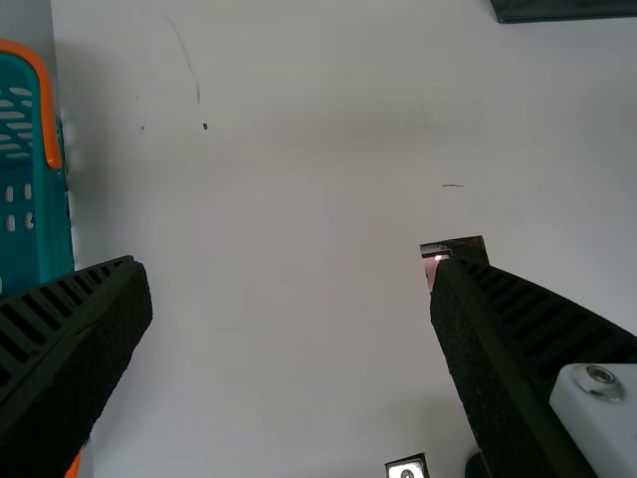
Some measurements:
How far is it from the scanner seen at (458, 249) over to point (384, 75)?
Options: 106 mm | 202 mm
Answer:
202 mm
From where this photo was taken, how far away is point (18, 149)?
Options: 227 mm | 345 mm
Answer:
345 mm
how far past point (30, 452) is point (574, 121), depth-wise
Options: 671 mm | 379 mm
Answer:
379 mm
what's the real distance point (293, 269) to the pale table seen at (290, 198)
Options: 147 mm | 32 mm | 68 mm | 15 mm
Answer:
68 mm
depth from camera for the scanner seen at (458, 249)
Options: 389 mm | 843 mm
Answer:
389 mm
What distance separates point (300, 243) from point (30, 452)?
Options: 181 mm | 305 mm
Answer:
305 mm
